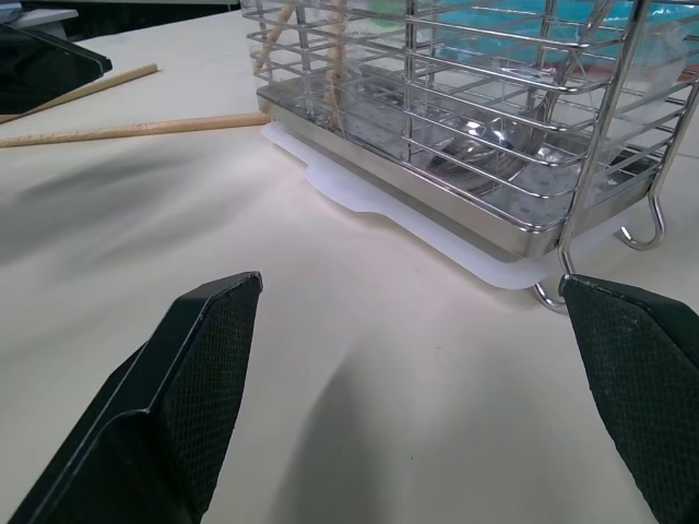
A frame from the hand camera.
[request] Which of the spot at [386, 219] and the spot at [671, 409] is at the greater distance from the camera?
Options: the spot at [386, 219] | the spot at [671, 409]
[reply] the spot at [386, 219]
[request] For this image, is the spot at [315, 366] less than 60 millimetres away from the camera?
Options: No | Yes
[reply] No
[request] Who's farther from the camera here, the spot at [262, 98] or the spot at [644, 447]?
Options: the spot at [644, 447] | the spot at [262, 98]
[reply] the spot at [262, 98]
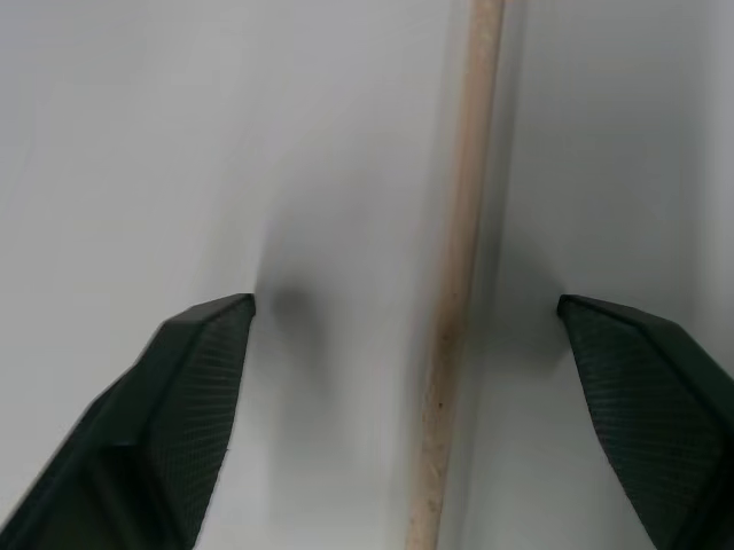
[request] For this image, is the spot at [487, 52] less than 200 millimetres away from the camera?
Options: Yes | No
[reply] Yes
